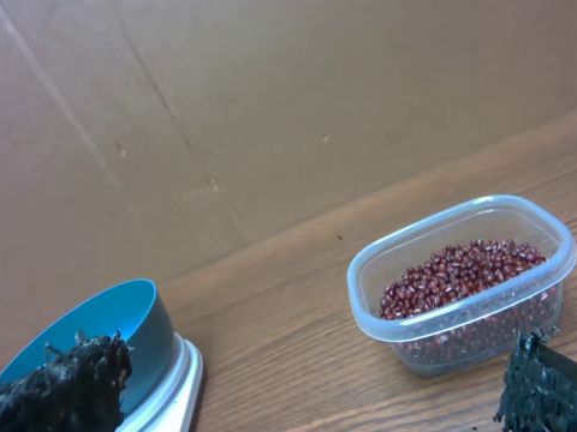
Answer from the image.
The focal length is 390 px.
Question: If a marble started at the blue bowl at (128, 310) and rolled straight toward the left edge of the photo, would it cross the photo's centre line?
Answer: no

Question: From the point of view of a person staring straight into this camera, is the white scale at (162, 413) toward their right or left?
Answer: right

